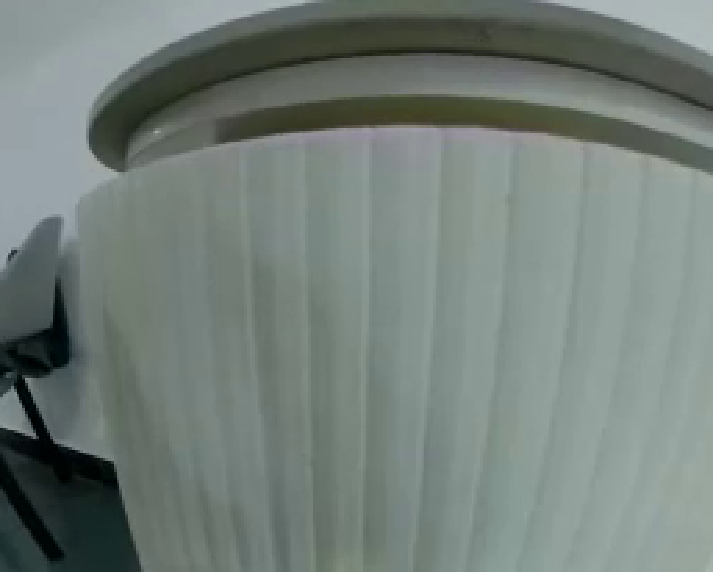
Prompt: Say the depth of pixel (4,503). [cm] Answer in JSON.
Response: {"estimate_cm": 84.9}

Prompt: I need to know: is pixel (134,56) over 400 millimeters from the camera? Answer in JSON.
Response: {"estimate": true}

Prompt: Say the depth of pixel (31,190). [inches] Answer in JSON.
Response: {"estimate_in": 40.4}

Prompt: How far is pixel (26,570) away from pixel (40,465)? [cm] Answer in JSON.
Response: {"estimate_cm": 47.5}

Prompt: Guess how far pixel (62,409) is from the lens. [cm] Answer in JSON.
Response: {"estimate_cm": 105.3}

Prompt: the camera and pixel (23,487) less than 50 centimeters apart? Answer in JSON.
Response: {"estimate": false}

